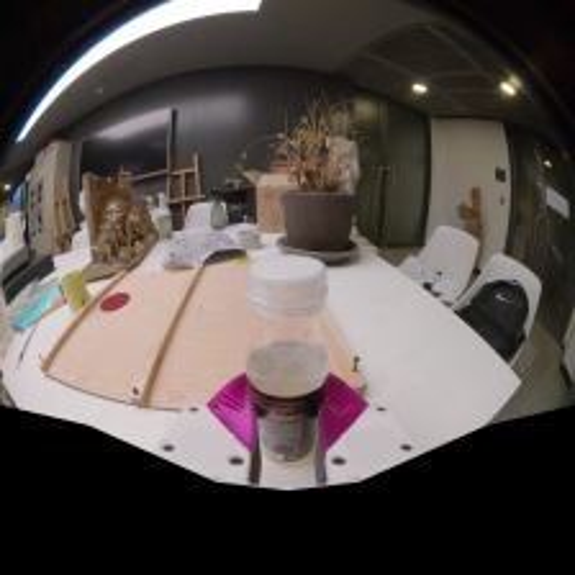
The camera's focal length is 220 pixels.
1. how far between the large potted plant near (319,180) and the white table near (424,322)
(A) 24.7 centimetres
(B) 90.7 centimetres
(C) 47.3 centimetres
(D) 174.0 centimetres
C
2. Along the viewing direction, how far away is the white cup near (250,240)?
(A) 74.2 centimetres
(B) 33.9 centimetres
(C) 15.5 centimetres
A
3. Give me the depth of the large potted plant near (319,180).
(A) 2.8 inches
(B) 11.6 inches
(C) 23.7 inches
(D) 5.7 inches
C
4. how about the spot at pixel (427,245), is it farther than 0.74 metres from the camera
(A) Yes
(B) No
A
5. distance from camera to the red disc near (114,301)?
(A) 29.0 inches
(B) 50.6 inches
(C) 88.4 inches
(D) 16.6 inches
D
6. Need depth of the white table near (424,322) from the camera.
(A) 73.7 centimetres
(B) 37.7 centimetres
B
